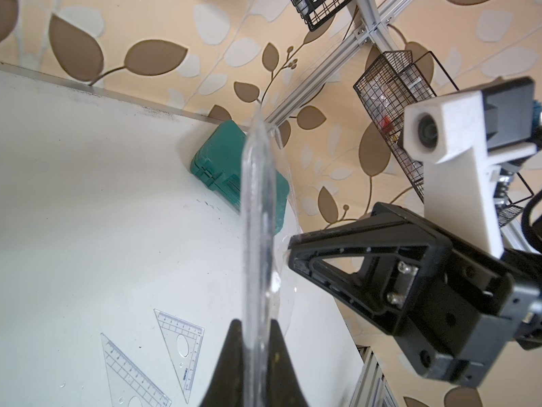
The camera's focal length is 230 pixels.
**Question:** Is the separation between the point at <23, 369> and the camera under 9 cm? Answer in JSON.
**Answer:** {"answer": false}

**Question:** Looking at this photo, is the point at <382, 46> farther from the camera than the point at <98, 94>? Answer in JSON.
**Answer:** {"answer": true}

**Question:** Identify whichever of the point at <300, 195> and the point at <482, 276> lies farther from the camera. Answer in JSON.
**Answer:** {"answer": "point at <300, 195>"}

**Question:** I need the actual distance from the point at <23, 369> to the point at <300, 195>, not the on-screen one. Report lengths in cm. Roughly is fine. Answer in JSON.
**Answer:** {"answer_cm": 69}

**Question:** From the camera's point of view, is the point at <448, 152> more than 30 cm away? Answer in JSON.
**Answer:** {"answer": false}

